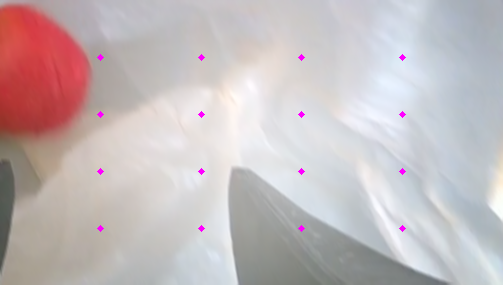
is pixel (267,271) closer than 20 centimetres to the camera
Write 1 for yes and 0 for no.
1
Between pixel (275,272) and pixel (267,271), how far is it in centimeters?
0.6 centimetres
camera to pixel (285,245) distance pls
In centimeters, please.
9.8 centimetres
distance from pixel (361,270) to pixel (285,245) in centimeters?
1.4 centimetres
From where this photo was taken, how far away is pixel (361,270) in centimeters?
8.8 centimetres
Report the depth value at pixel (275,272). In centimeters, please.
10.5 centimetres
